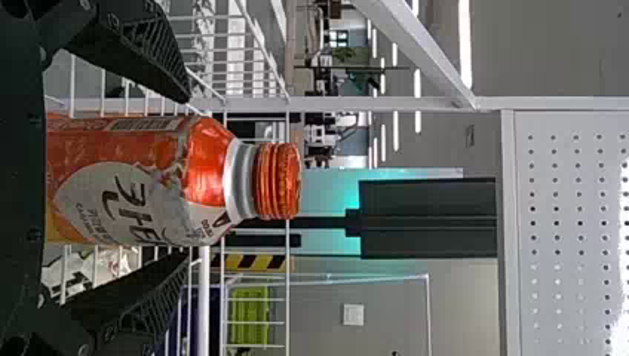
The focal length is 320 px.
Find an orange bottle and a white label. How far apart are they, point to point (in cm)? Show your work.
Orange bottle: pixel (157, 181), depth ≈ 13.1 cm
White label: pixel (123, 211), depth ≈ 13.6 cm
Gap across the image ≈ 2.1 cm
Depth gap = 13.6 − 13.1 = 0.5 cm
Total distance = √(gap across the image² + depth gap²) = √(2.1² + 0.5²) = 2.2 cm
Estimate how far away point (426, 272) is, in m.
1.969
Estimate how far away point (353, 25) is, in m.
11.175
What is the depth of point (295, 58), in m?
7.227
